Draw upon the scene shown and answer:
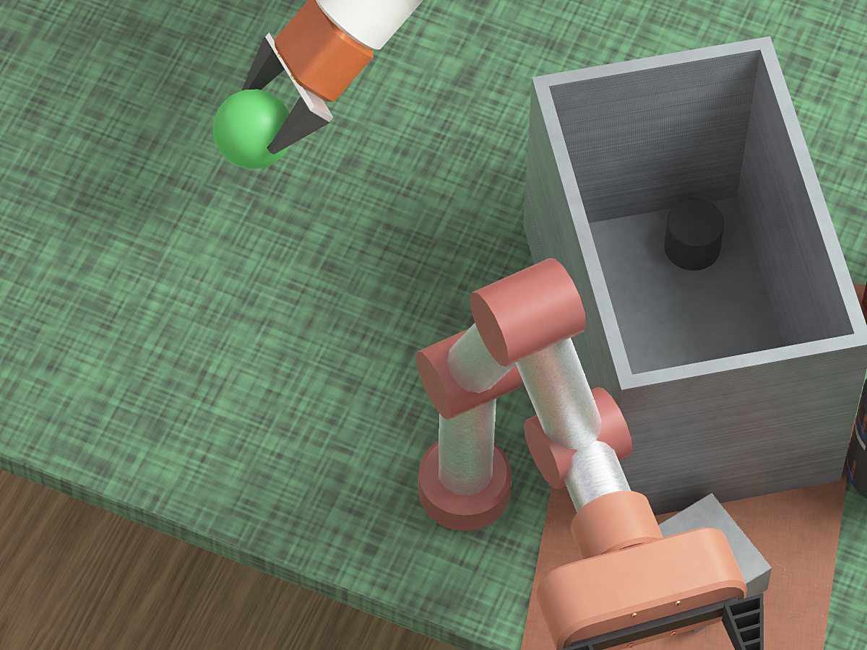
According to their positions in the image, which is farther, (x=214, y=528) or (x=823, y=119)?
(x=823, y=119)

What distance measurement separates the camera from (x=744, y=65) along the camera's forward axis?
2744 millimetres

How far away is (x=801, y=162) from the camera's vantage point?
267.2 centimetres

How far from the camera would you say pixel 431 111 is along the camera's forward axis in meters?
2.965

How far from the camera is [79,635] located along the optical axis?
3361mm

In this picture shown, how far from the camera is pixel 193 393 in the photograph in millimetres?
2812

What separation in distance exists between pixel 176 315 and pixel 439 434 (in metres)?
0.301

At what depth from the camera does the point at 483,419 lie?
2626 millimetres

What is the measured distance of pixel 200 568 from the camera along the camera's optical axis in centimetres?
340.1

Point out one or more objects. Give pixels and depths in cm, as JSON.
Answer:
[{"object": "ball", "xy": [249, 128], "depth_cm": 276.2}]

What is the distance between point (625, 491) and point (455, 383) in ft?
0.532

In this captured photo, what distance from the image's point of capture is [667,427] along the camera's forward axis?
262.8 cm

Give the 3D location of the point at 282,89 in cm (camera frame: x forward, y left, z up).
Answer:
(297.6, 13.5, 20.9)

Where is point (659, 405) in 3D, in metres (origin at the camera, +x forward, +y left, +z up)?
(2.595, -0.175, -0.062)

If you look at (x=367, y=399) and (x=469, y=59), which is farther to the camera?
(x=469, y=59)

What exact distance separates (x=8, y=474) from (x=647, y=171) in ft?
2.999

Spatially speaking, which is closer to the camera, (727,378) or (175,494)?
(727,378)

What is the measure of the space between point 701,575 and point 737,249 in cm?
50.0
